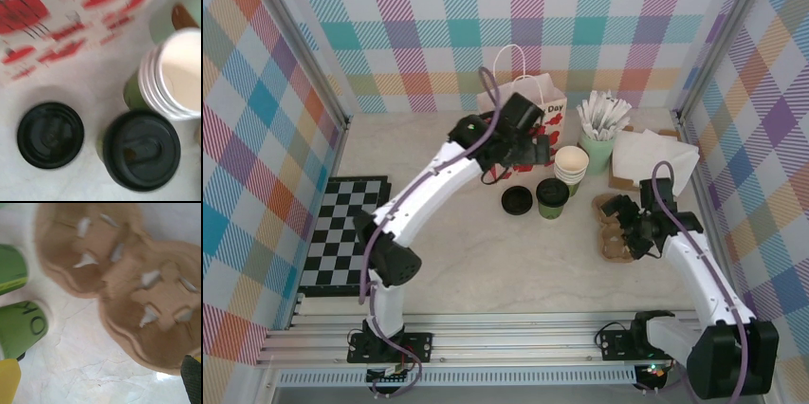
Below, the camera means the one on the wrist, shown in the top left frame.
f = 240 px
If the end effector should aim straight at the bag @ x=51, y=4, what in-plane move is needed? Report lengths in inches.
1.3 to the left, 1.8 up
Is the loose lid @ x=50, y=135 right of the gripper or left of it?
left
Looking down from my wrist, is the takeout coffee @ x=141, y=149 off to my left?
no
What's the approach-axis offset to the loose lid @ x=50, y=135 from the fingertips? Report lengths in inches. Leave out the unit.
8.1
